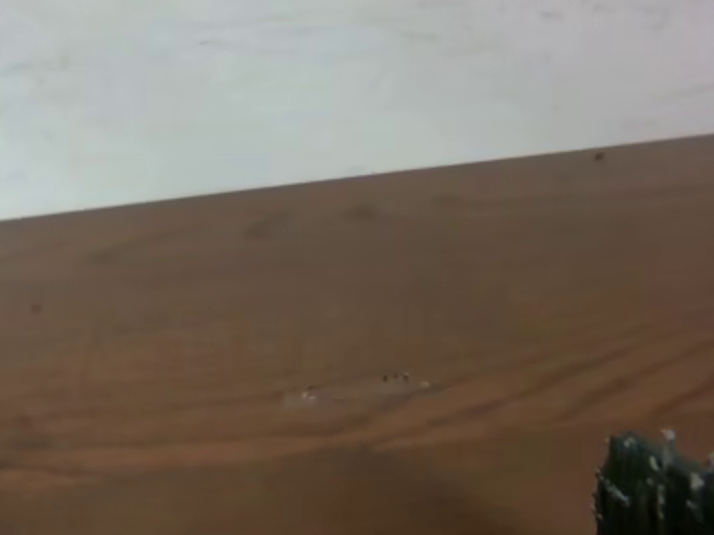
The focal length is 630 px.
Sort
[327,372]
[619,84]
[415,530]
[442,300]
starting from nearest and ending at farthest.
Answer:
[415,530] → [327,372] → [442,300] → [619,84]

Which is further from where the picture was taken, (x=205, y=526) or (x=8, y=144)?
(x=8, y=144)

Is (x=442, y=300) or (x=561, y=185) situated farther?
(x=561, y=185)

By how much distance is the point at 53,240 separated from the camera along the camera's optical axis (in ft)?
1.771

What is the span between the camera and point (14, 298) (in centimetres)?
45.7

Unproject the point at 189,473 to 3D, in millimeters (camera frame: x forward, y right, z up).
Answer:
(310, -85, -105)

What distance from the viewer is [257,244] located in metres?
0.517

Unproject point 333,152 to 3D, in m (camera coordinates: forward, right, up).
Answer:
(0.602, -0.024, 0.108)

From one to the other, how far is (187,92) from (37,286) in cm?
21.4

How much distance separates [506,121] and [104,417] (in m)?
0.453

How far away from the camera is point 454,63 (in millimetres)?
582

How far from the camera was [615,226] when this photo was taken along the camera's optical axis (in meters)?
0.519

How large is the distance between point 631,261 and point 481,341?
0.476 feet

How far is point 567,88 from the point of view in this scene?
61.5cm

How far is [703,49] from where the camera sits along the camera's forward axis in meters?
0.622

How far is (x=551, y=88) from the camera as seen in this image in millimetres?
613

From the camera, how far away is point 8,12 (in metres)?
0.488

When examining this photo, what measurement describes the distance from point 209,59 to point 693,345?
16.47 inches

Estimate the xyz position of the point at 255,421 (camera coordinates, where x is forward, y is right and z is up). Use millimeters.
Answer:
(342, -56, -85)

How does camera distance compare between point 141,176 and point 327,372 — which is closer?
point 327,372

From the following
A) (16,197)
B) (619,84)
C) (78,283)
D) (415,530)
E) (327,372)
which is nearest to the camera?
(415,530)

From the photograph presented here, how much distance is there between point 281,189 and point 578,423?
0.363m

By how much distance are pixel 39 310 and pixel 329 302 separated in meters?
0.217
